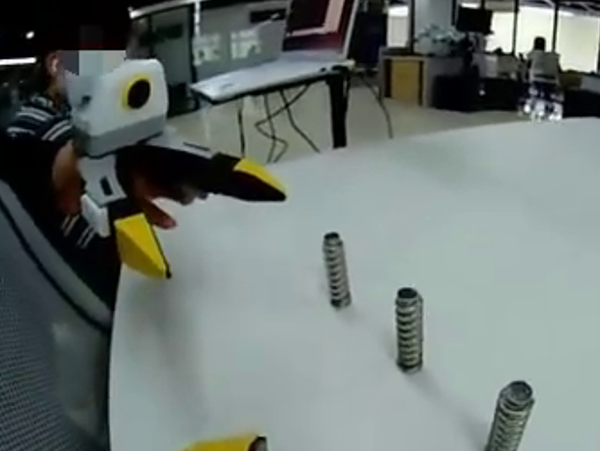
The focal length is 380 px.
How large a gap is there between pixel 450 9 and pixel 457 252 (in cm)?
657.1

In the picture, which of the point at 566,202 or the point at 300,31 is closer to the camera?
the point at 566,202

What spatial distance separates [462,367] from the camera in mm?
209

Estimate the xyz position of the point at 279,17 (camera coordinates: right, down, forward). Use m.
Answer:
(-0.541, -3.147, 5.220)

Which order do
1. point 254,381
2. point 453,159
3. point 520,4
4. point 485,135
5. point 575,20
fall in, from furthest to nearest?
point 520,4 → point 575,20 → point 485,135 → point 453,159 → point 254,381

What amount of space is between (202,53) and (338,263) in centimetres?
595.2

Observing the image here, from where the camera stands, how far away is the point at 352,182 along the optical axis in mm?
535

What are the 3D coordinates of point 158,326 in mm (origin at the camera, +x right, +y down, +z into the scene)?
(-129, 81, 312)

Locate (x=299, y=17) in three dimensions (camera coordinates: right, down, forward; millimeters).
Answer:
(-38, -493, 817)

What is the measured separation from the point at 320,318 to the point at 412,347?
0.289 feet

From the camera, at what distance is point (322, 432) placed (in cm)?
19.0

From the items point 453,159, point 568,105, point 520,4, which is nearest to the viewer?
point 453,159

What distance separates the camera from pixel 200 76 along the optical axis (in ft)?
17.781

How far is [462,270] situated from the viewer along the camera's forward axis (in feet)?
0.994

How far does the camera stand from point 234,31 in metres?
5.260

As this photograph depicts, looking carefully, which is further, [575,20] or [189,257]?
[575,20]

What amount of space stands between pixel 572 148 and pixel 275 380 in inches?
28.19

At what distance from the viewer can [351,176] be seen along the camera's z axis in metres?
0.559

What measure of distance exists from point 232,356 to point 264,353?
2.5 centimetres

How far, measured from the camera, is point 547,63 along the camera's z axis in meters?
3.863

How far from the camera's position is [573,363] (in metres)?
0.183

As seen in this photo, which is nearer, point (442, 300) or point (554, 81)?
point (442, 300)

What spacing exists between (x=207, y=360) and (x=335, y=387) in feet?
0.331
